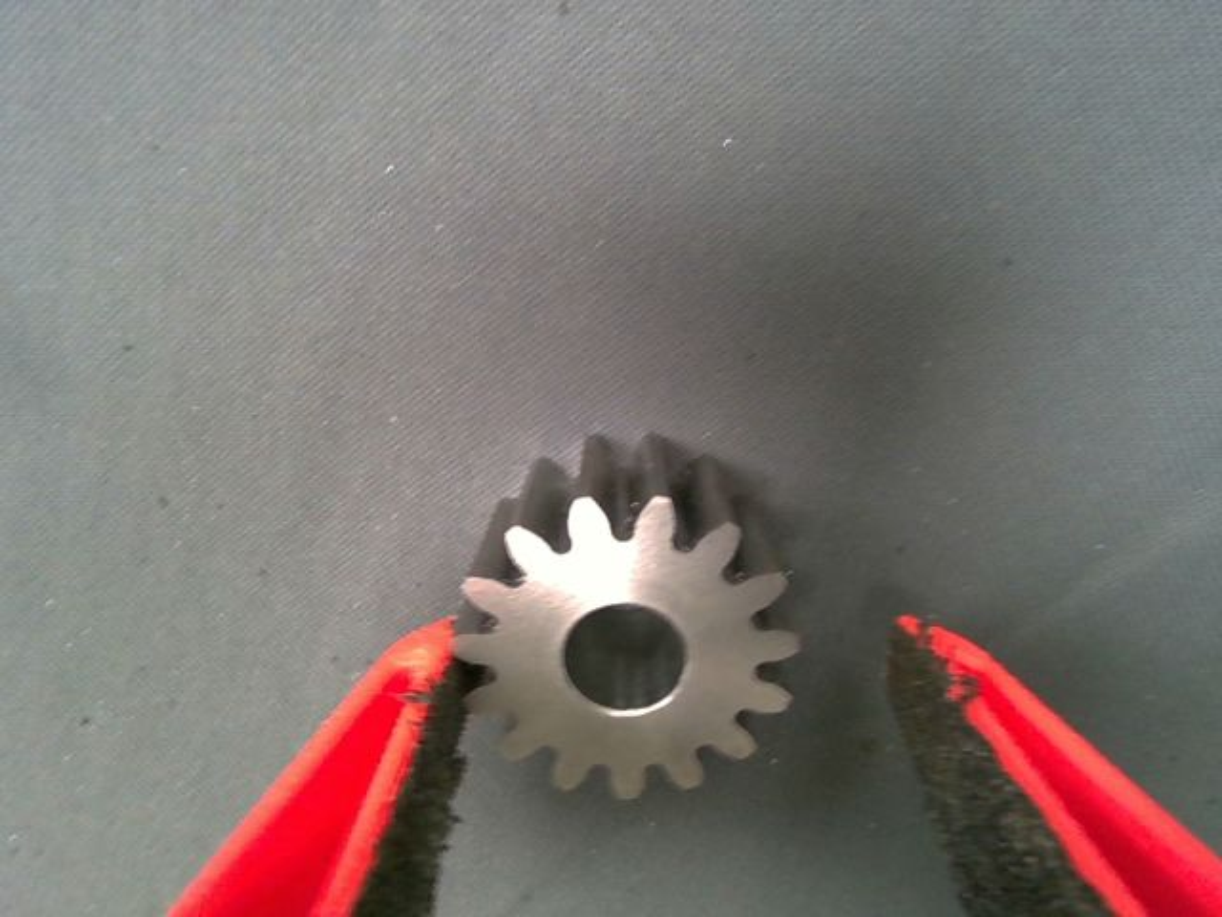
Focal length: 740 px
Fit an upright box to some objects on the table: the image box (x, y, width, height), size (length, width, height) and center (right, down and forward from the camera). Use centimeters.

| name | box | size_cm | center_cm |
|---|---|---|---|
| metal gear | [456, 437, 342, 362] | [3.9, 3.7, 2.5] | [0.2, 1.9, 9.8] |

